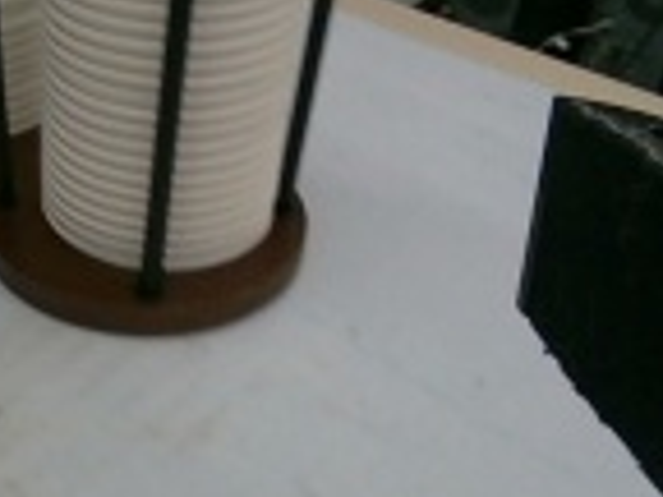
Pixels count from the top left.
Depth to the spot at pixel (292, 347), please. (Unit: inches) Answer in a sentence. Along the camera's viewing axis, the spot at pixel (292, 347) is 11.8 inches out.
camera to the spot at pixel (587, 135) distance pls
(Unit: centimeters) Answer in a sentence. The distance between the lens and the spot at pixel (587, 135) is 11.0 centimeters.
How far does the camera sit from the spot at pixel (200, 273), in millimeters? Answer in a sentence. The range from the camera to the spot at pixel (200, 273) is 300 millimeters.
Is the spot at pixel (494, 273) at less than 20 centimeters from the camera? no
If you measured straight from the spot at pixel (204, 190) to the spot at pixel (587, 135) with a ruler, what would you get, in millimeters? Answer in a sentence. Between the spot at pixel (204, 190) and the spot at pixel (587, 135), the distance is 189 millimeters.
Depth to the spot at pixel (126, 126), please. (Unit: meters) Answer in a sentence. Seen from the camera, the spot at pixel (126, 126) lies at a depth of 0.270 meters.
